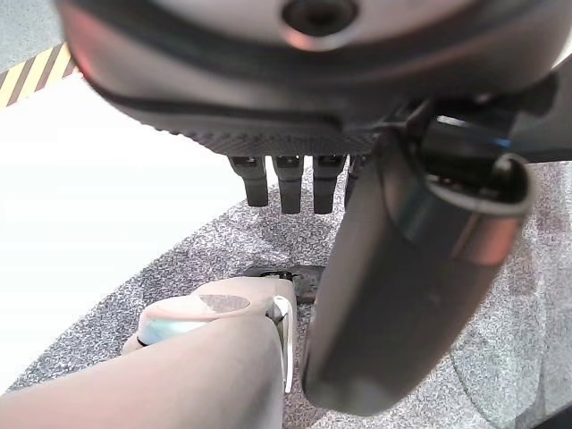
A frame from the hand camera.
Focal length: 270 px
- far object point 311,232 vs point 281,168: point 311,232
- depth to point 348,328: 6.3 cm
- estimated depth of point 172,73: 4.7 cm
